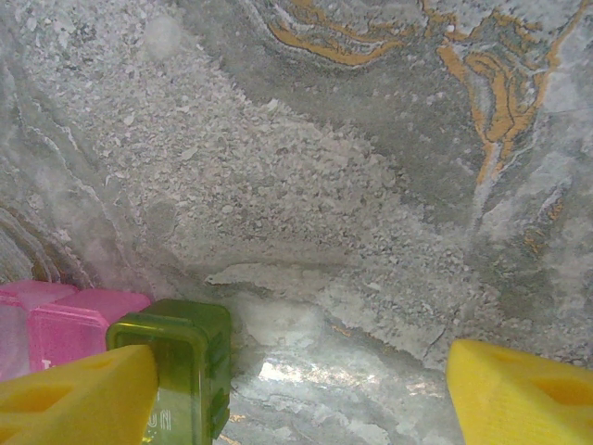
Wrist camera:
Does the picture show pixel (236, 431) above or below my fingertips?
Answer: Below.
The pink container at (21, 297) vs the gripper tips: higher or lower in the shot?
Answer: Higher.
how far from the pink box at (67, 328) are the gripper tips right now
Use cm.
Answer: 6.9 centimetres.
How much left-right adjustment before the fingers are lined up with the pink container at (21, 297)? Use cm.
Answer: Left 8.8 centimetres.
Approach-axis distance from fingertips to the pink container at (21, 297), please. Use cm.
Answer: 2.3 centimetres.
